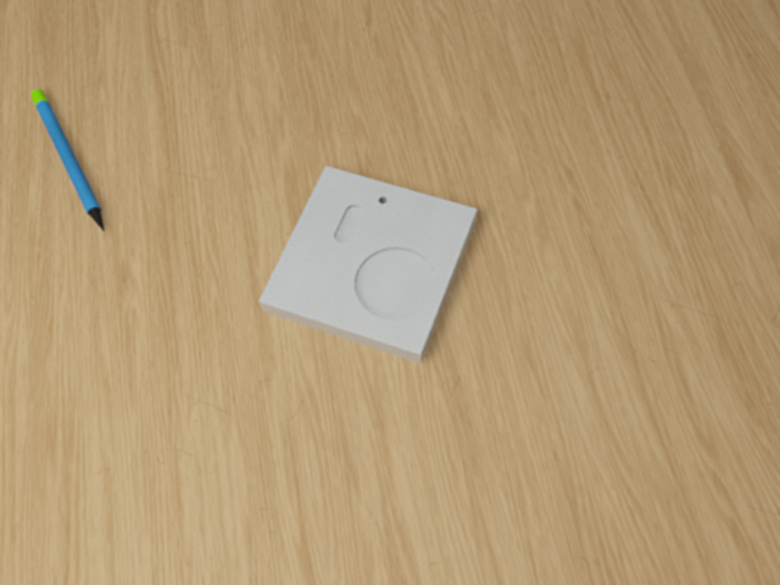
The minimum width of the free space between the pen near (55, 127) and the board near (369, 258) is 12.5 centimetres.
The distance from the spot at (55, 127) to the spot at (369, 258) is 25.5 centimetres.
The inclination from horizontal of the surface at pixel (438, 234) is 0 degrees.
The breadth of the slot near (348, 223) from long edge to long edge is 1.1 centimetres.
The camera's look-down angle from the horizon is 63 degrees.
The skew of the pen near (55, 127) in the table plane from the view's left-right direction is 60 degrees.
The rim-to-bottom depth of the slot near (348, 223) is 0.3 centimetres.
